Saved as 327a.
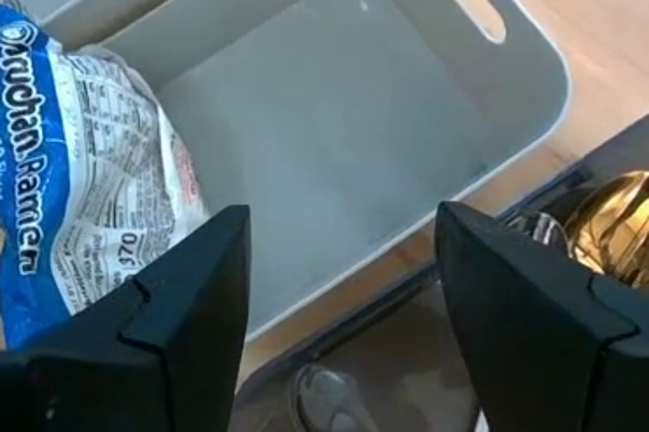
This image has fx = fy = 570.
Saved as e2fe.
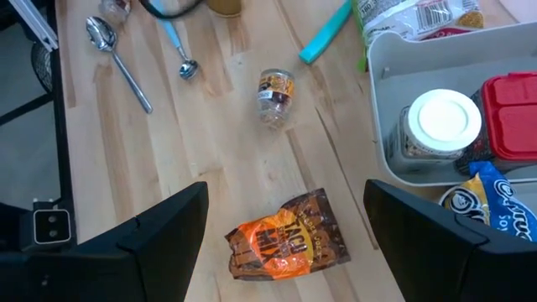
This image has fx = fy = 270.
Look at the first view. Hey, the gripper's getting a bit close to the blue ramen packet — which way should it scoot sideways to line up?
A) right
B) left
B)
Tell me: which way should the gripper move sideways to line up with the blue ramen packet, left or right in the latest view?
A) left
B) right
B)
